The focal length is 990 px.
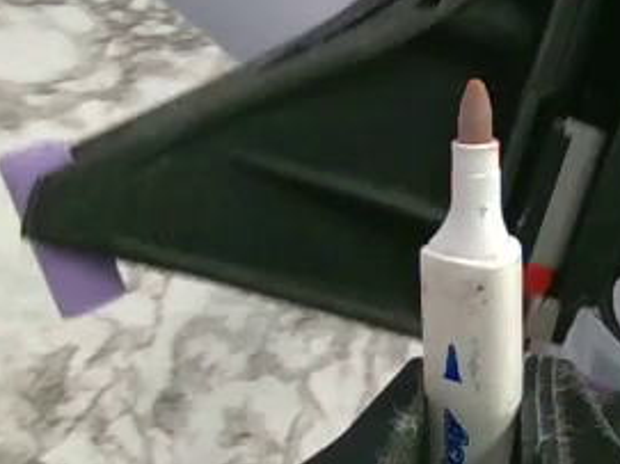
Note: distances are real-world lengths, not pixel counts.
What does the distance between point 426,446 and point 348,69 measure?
0.09 m

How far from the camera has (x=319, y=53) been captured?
0.622ft

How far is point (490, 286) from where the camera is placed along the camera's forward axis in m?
0.11

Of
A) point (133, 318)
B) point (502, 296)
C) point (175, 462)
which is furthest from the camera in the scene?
point (133, 318)

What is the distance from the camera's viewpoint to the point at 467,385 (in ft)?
0.38

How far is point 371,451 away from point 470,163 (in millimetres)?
34

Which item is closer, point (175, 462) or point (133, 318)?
point (175, 462)

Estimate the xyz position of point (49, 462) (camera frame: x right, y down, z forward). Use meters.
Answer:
(-0.102, 0.094, 0.432)

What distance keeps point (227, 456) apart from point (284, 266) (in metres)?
0.31

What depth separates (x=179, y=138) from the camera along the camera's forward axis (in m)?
0.19

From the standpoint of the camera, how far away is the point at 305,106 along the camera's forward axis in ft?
0.62

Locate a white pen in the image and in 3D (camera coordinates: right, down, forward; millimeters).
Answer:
(474, 248), at (19, 2, 111)

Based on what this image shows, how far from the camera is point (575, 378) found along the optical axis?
12.7 cm

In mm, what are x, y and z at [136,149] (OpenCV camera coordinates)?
(-29, -14, 185)

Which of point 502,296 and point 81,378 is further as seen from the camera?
point 81,378

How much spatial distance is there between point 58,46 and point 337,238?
0.45 m

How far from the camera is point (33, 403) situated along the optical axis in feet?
1.47

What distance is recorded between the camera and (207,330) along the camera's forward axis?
0.53 meters
